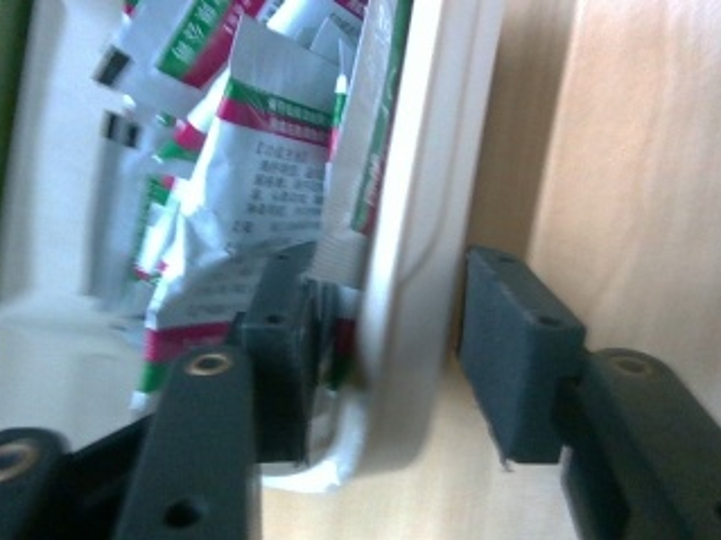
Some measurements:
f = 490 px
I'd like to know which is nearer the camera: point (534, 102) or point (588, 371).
point (588, 371)
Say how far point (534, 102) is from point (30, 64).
roughly 17.4 centimeters
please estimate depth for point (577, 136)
roughly 12.3 centimeters
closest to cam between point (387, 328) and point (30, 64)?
point (387, 328)
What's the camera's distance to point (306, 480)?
roughly 8.2 centimeters
